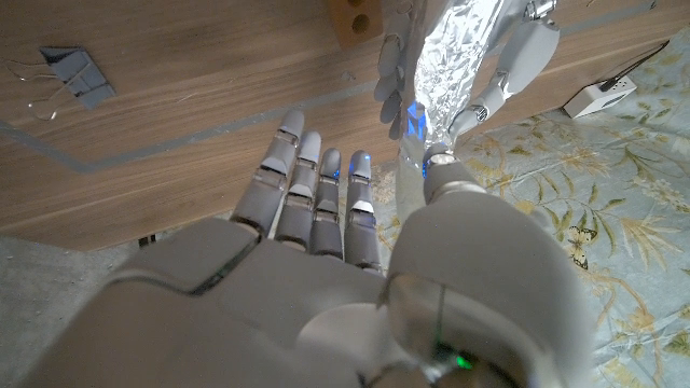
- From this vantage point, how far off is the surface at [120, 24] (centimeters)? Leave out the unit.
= 23.3
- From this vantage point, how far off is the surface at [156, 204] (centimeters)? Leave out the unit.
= 48.7
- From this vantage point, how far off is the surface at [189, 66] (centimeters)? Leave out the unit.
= 28.5
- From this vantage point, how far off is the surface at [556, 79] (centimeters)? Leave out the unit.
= 56.8
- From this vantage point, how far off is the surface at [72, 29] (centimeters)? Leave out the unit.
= 22.5
